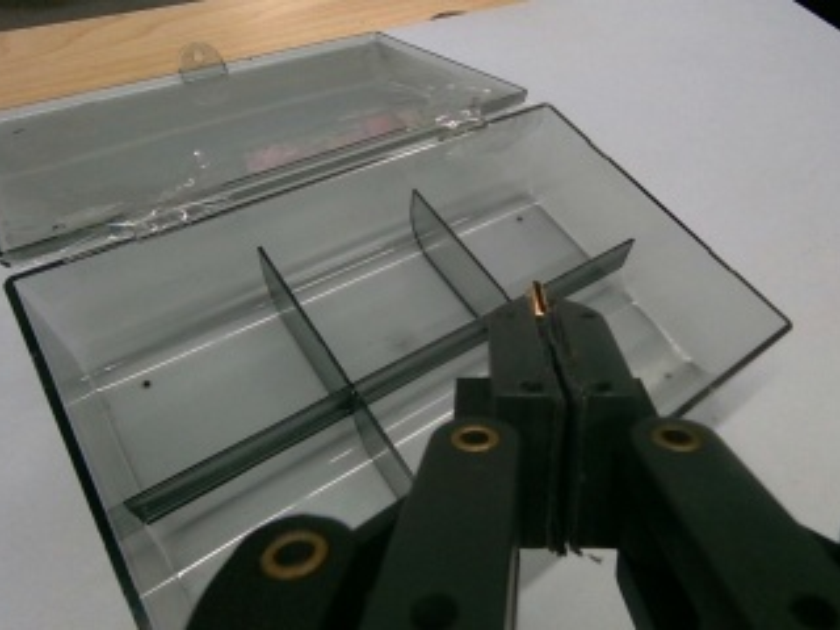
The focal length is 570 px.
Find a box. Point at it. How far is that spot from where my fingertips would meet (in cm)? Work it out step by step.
Where the fingertips would meet: at (531, 353), depth ≈ 11.4 cm
Box: at (271, 216), depth ≈ 17.7 cm
Ahead = object depth - fingertip depth = 17.7 - 11.4 = 6.3 cm
Right of the fingertips ≈ -7.5 cm
Down from the fingertips ≈ -3.8 cm
Total distance = sqrt(ahead^2 + right^2 + down^2) = sqrt(6.3^2 + (-7.5)^2 + (-3.8)^2) = 10.5 cm
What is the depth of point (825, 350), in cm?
23.3
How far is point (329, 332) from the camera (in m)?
0.195
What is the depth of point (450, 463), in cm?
6.7
